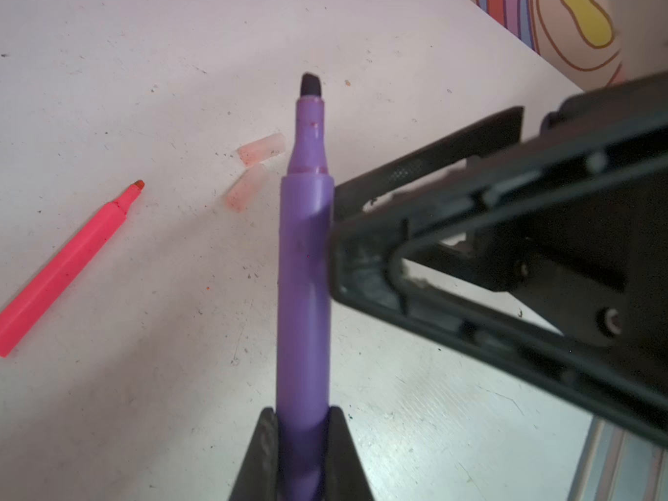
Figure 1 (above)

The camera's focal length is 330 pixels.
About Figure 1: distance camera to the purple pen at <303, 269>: 8.5 centimeters
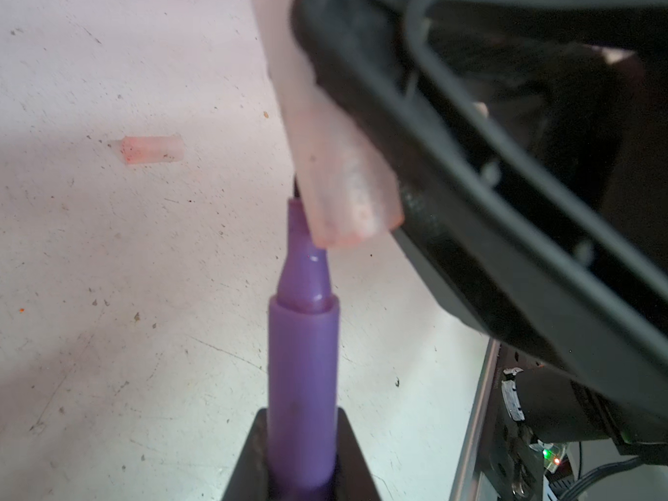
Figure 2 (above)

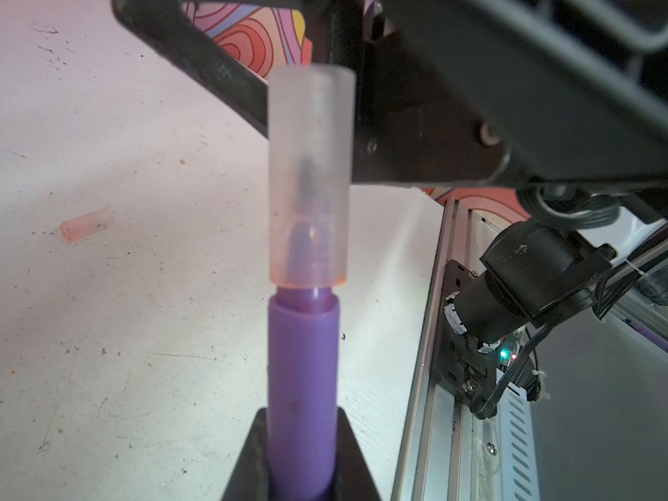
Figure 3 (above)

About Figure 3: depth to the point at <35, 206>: 23.9 centimeters
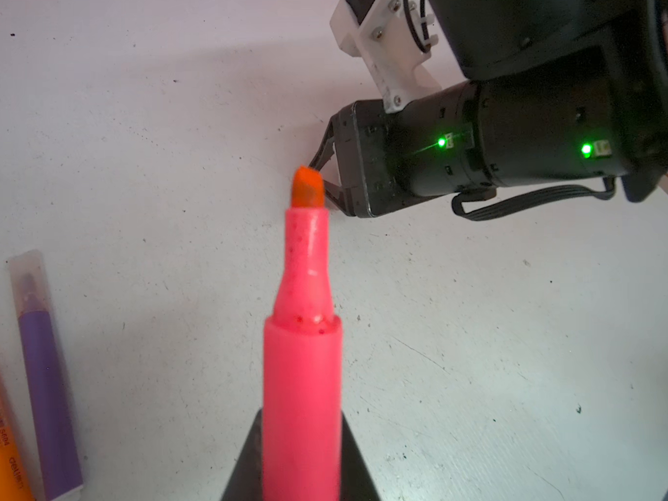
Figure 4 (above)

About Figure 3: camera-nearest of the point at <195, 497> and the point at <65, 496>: the point at <65, 496>
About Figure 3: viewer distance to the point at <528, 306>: 31.9 centimeters
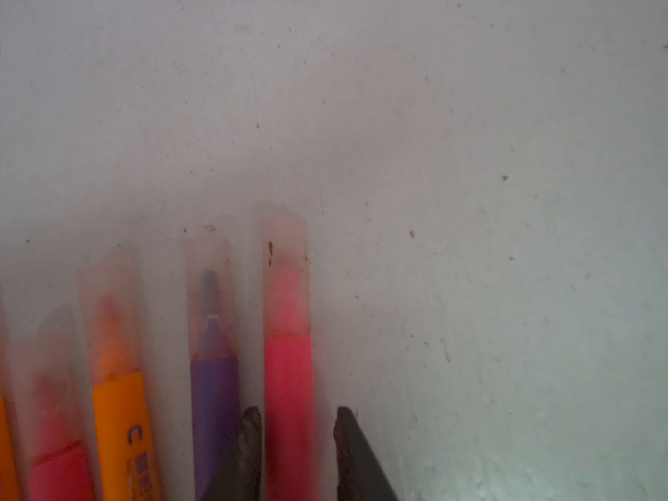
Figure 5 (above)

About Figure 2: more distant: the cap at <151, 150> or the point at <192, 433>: the cap at <151, 150>
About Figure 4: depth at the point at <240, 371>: 21.2 centimeters
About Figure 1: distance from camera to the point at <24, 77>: 21.7 centimeters
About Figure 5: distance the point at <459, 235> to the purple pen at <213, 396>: 9.3 centimeters
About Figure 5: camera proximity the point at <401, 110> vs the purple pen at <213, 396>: the purple pen at <213, 396>
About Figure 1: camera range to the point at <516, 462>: 23.1 centimeters
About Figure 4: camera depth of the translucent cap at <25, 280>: 18.6 centimeters
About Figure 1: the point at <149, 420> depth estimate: 16.6 centimeters
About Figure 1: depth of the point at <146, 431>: 16.4 centimeters
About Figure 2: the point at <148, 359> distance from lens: 15.6 centimeters
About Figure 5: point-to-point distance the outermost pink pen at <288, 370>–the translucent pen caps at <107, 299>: 6.9 centimeters
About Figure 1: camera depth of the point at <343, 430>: 8.5 centimeters
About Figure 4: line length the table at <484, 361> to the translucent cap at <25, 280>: 33.4 centimeters
